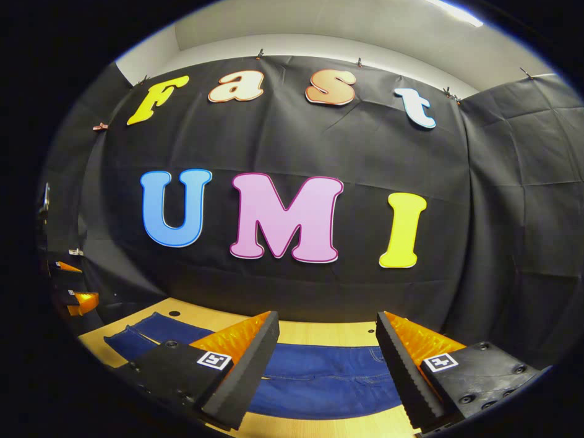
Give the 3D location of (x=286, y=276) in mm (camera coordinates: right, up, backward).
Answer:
(-24, -220, -644)

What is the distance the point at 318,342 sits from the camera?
534 mm

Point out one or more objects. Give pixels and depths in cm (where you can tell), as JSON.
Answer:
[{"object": "legs", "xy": [140, 334]}, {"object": "jeans", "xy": [313, 375], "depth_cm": 36.1}]

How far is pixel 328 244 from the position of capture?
61.7 centimetres

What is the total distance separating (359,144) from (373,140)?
6.1 centimetres

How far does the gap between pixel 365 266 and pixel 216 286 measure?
559mm

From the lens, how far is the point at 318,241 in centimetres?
61.6

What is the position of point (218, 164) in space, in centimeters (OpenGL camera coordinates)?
(-26.0, 21.1, -62.8)

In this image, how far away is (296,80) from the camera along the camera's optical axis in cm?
61.9

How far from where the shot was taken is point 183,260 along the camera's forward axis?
672 mm

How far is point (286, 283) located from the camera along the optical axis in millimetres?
648

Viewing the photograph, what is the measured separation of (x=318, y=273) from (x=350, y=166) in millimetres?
419

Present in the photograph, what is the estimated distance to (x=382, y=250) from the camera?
62.6 centimetres

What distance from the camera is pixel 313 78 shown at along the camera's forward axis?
2.024 ft

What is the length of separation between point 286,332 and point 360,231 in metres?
0.486
